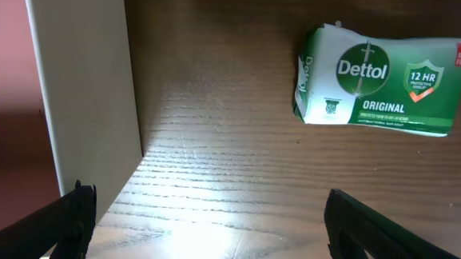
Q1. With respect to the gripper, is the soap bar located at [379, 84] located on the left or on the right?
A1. right

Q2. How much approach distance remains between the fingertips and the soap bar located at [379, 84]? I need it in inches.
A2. 2.4 inches

